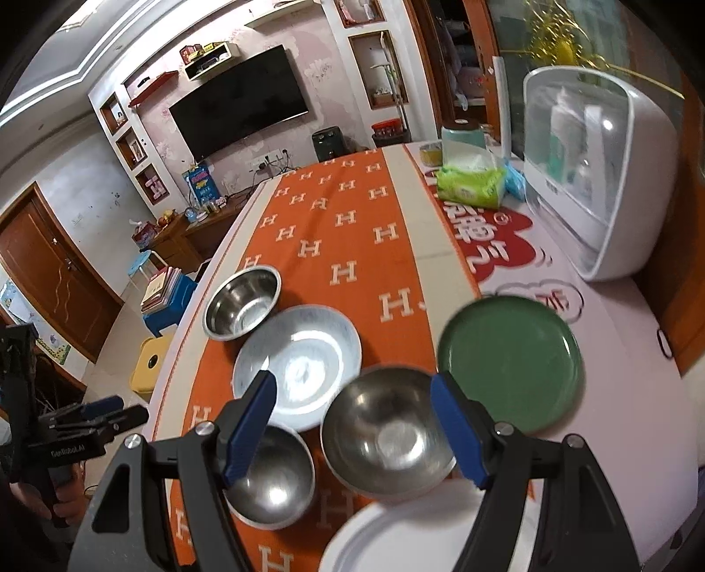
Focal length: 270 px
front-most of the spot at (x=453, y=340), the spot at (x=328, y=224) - the spot at (x=453, y=340)
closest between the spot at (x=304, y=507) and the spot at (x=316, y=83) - the spot at (x=304, y=507)
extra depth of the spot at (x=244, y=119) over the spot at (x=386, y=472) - 1.43 metres
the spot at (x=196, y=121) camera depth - 1.57 metres
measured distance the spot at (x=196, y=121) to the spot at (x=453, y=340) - 2.45 metres
